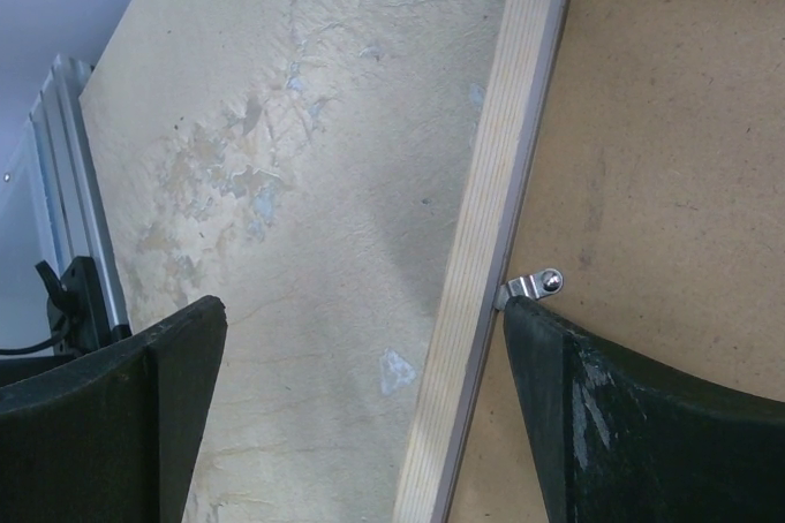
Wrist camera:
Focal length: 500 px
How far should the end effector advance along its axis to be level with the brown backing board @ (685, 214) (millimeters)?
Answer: 9 millimeters
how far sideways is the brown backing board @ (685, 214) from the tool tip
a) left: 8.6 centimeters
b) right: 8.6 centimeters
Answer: b) right: 8.6 centimeters
